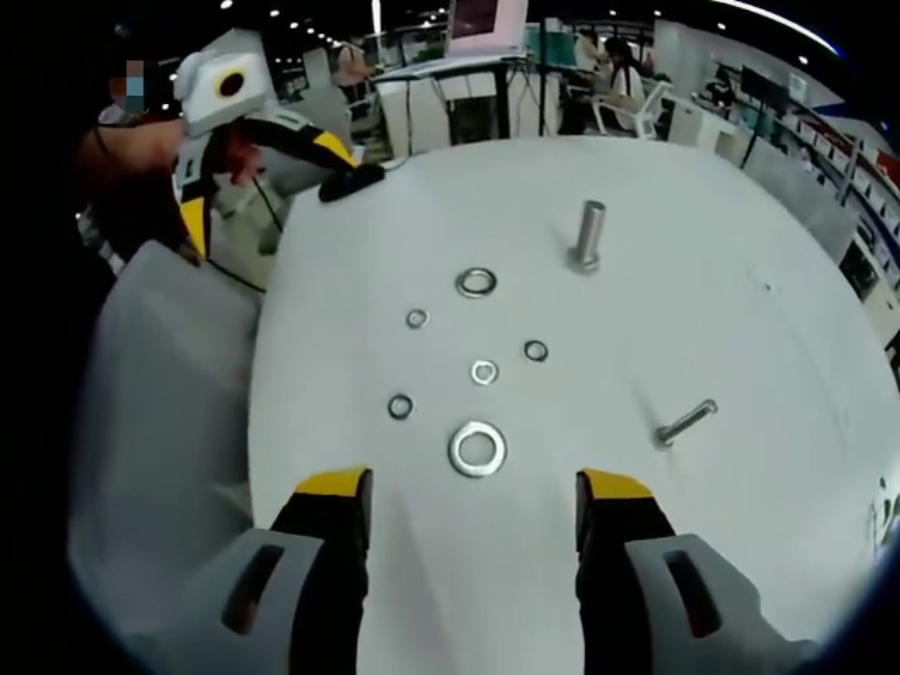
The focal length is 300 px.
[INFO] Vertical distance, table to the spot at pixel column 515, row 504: 0 millimeters.
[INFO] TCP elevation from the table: 44 millimeters.
